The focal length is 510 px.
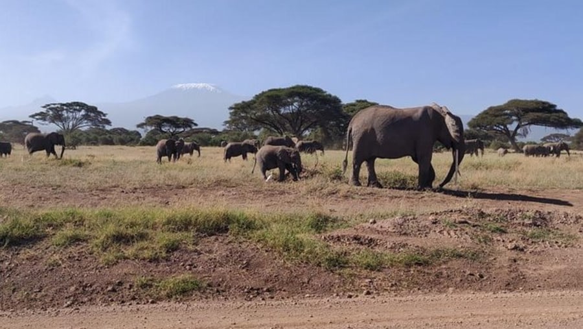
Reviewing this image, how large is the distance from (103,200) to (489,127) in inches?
1890

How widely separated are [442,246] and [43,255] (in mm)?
5294

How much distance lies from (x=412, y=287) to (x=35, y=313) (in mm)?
4050

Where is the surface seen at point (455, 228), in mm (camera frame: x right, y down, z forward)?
(2524, 976, 7875)

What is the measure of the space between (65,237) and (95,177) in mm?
9036

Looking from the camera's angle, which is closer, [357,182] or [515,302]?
[515,302]

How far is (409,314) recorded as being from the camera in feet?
16.5

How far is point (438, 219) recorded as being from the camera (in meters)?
8.25

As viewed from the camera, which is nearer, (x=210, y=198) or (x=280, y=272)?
(x=280, y=272)

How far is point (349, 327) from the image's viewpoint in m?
4.70

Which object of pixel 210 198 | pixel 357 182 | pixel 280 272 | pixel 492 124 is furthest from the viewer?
pixel 492 124

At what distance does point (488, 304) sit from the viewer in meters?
5.35

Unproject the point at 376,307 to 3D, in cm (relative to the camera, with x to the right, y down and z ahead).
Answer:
(87, 146, 522)

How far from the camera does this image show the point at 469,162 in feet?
75.2

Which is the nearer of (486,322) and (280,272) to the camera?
(486,322)

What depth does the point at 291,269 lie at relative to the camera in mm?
6273

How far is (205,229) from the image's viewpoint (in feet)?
24.9

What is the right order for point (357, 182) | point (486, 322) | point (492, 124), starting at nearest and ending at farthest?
point (486, 322)
point (357, 182)
point (492, 124)

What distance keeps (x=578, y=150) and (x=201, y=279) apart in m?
62.9

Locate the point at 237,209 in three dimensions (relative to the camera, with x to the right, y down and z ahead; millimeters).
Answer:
(-1017, 840, 9633)

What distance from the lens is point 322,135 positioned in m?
54.6

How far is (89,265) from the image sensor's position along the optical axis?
627 centimetres

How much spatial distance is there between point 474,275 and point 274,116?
4538cm
